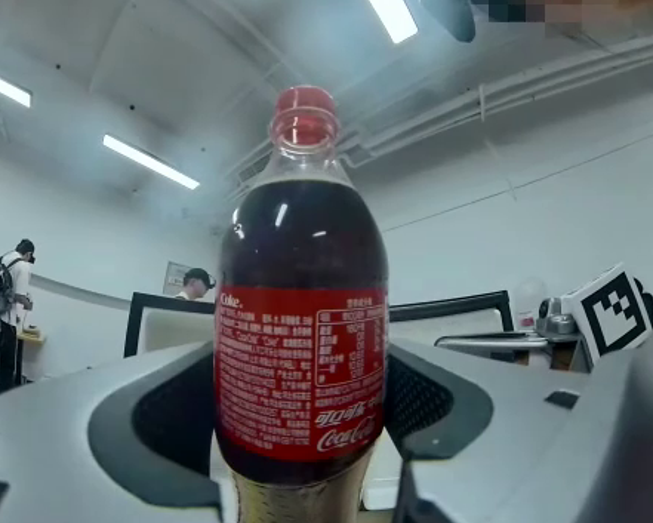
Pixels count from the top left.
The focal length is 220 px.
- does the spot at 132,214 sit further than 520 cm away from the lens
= No.
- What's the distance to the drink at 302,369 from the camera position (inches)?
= 2.6
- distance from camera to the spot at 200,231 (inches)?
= 154.4
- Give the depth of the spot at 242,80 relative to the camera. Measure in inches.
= 69.5
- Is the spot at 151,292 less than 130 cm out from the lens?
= No.
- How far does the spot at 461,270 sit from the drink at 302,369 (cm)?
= 225.7
